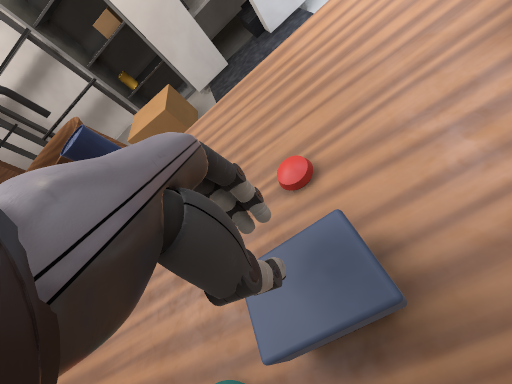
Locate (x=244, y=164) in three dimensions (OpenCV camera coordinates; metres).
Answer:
(-0.023, -0.054, 0.442)

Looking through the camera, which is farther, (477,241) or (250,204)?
(477,241)

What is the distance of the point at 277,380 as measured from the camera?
24.8cm

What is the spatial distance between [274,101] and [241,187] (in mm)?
370

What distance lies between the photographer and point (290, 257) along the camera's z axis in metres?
0.22

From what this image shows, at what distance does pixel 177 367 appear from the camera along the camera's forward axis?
32.6 cm

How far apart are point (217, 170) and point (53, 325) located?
0.353ft

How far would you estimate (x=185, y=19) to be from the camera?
207.0 cm

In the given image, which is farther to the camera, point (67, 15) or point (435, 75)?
point (67, 15)

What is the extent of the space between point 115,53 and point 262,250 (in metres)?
3.38

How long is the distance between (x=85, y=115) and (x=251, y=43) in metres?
2.87

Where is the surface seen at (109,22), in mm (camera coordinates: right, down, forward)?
(-1457, -1686, 2246)

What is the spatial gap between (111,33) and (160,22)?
26.89 inches

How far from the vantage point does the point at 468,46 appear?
29.3 centimetres

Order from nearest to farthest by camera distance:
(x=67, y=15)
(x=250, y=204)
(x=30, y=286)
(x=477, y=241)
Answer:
(x=30, y=286) < (x=250, y=204) < (x=477, y=241) < (x=67, y=15)

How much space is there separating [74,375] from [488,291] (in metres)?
0.68

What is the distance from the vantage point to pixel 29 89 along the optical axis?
3.09m

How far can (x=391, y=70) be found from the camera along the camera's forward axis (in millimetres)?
344

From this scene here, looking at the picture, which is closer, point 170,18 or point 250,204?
point 250,204

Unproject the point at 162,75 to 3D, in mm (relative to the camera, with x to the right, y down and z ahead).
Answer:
(-1242, -1547, 2999)

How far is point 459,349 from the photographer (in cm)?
18.5

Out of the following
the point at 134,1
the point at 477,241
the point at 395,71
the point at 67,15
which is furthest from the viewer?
the point at 67,15

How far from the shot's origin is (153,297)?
0.42 metres
